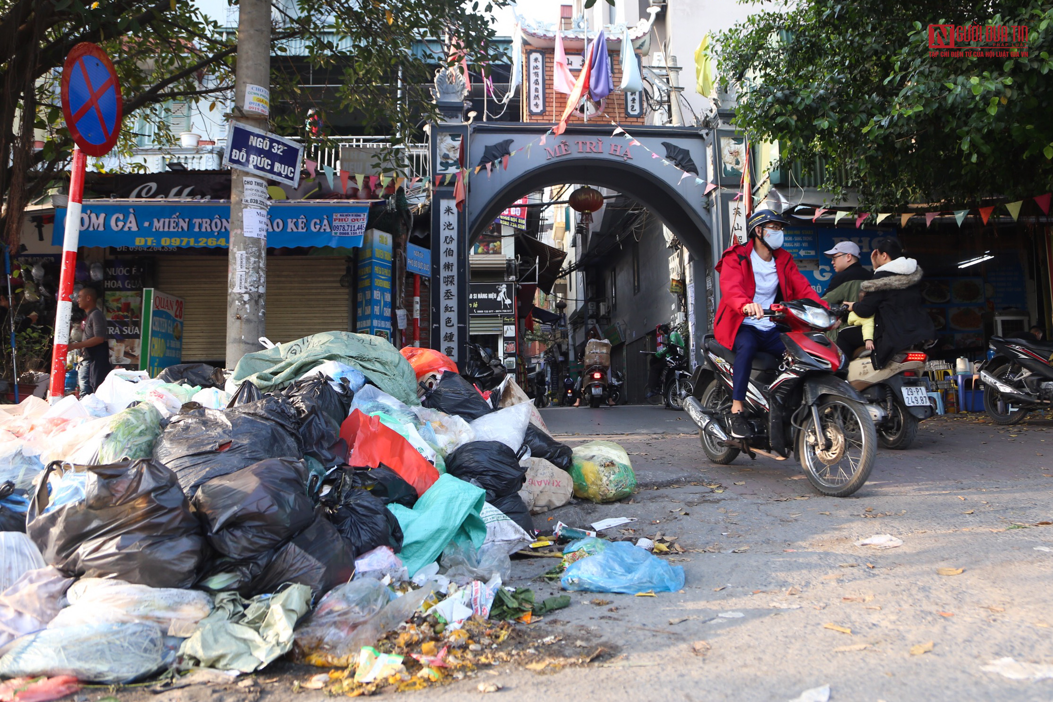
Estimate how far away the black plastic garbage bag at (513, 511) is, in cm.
355.3
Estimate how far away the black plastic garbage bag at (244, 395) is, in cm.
386.5
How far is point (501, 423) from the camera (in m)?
4.34
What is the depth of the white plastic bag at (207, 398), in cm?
408.2
